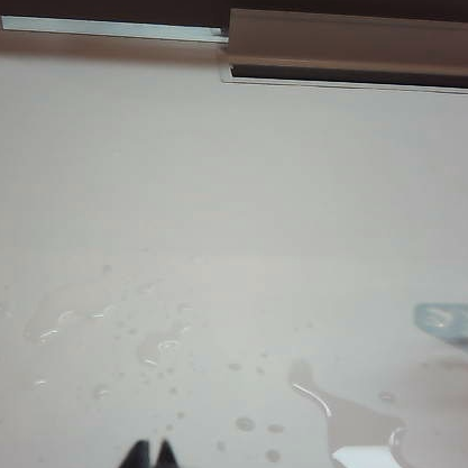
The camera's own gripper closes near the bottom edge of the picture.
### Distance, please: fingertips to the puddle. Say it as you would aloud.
seventeen centimetres

